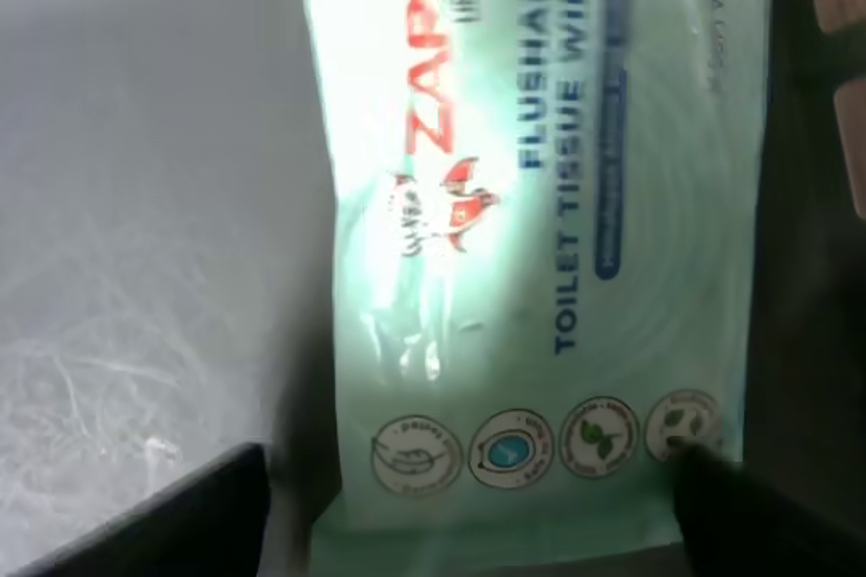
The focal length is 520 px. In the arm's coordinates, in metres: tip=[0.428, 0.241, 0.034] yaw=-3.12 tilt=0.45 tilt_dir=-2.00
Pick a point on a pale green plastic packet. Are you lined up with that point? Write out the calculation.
Pale green plastic packet: at (546, 122)
Spot straight below the gripper: (463, 473)
Gap right in the picture ≈ 0.008 m
Gap up in the picture ≈ 0.059 m
Picture right, in the arm's axes = (cos(yaw), sin(yaw)) = (cos(-3.12), sin(-3.12)) = (-1.000, -0.022)
Picture up, in the arm's axes = (-sin(yaw), cos(yaw)) = (0.022, -1.000)
Move = gap right * picture right + gap up * picture up = 0.008 * (-1.000, -0.022) + 0.059 * (0.022, -1.000) = (-0.007, -0.059) m
New position = tip + move = (0.428, 0.241) + (-0.007, -0.059) = (0.421, 0.182) m
Length of the move = sqrt((-0.007)^2 + (-0.059)^2) = 0.059 m
Lined up (within 0.02 m)? 0.059 >= 0.02, so no
